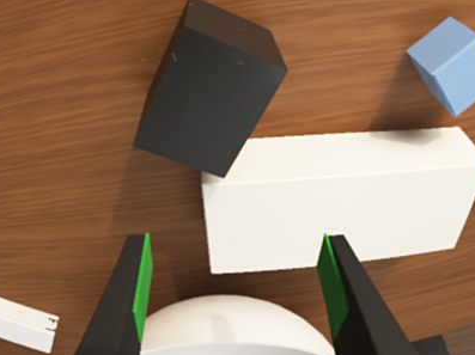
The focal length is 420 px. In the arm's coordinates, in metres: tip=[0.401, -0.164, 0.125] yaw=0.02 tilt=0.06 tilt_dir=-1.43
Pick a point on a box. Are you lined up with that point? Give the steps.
Box: pixel (340, 195)
Where the gripper would land: (230, 164)
Gap right in the picture ~ 0.059 m
Gap up in the picture ~ -0.029 m
Picture right, in the arm's axes = (cos(yaw), sin(yaw)) = (cos(0.02), sin(0.02)) = (1.000, 0.020)
Picture up, in the arm's axes = (-sin(yaw), cos(yaw)) = (-0.020, 1.000)
Move = gap right * picture right + gap up * picture up = 0.059 * (1.000, 0.020) + (-0.029) * (-0.020, 1.000) = (0.060, -0.028) m
Target = tip + move = (0.401, -0.164) + (0.060, -0.028) = (0.461, -0.192) m
Length of the move = sqrt(0.060**2 + (-0.028)**2) = 0.066 m
Lined up (within 0.02 m)? 0.066 >= 0.02, so no
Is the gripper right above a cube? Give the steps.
Cube: pixel (454, 65)
Where the gripper would land: (230, 164)
Gap right in the picture ~ 0.108 m
Gap up in the picture ~ 0.045 m
Picture right, in the arm's axes = (cos(yaw), sin(yaw)) = (cos(0.02), sin(0.02)) = (1.000, 0.020)
Picture up, in the arm's axes = (-sin(yaw), cos(yaw)) = (-0.020, 1.000)
Move = gap right * picture right + gap up * picture up = 0.108 * (1.000, 0.020) + 0.045 * (-0.020, 1.000) = (0.107, 0.047) m
Target = tip + move = (0.401, -0.164) + (0.107, 0.047) = (0.508, -0.117) m
Length of the move = sqrt(0.107**2 + 0.047**2) = 0.117 m
Lined up (within 0.02 m)? 0.117 >= 0.02, so no
